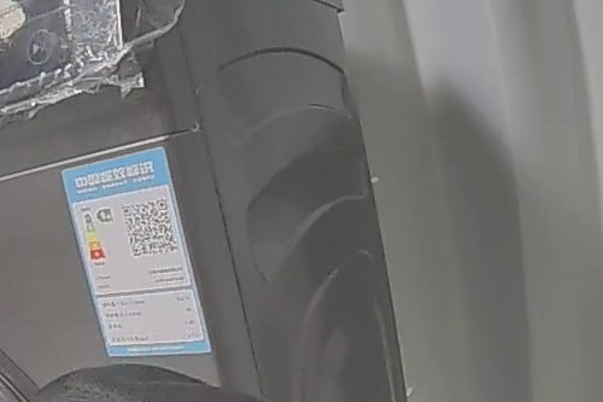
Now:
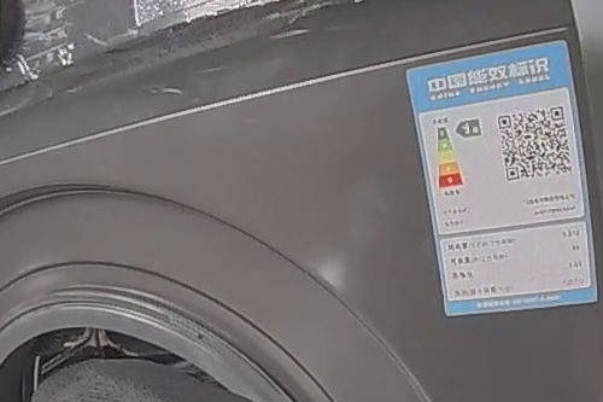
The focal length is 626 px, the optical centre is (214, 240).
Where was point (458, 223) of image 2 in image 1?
[107, 287]
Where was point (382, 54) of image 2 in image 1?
[49, 157]
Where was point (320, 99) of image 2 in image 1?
[13, 190]
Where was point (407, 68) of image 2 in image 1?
[62, 168]
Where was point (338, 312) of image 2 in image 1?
[48, 348]
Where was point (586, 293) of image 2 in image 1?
[201, 345]
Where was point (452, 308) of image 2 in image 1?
[112, 351]
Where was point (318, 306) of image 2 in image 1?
[36, 343]
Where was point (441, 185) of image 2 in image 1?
[92, 258]
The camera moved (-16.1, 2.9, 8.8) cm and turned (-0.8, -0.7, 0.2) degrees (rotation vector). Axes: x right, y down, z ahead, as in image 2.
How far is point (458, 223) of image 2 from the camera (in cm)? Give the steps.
Match in image 1: (107, 287)
Lens distortion: too large to triangulate
Depth: about 26.0 cm
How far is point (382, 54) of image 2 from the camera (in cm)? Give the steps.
Match in image 1: (49, 157)
Lens distortion: too large to triangulate
Depth: about 25.6 cm
